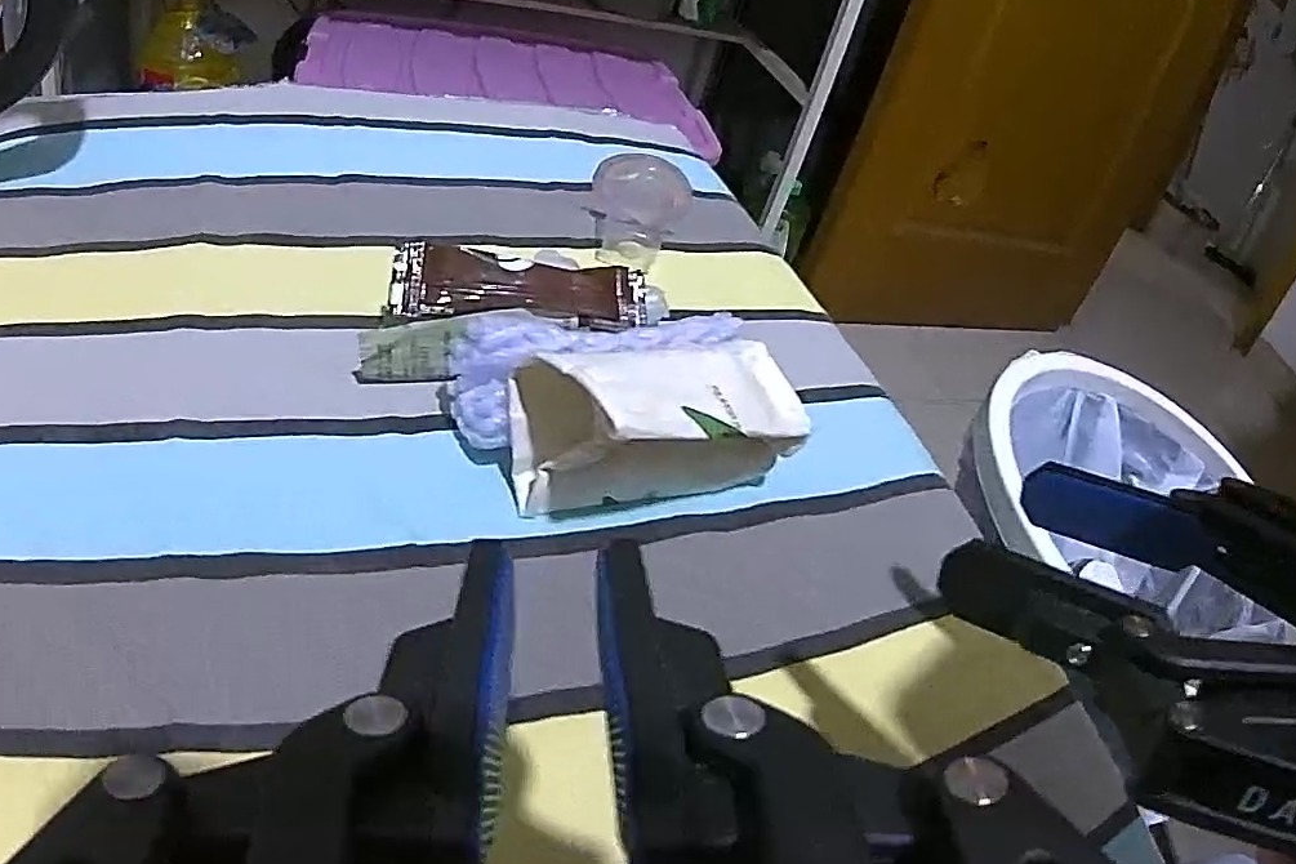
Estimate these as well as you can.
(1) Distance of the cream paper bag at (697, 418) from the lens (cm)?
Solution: 21.3 cm
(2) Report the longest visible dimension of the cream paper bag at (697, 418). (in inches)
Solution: 3.6 in
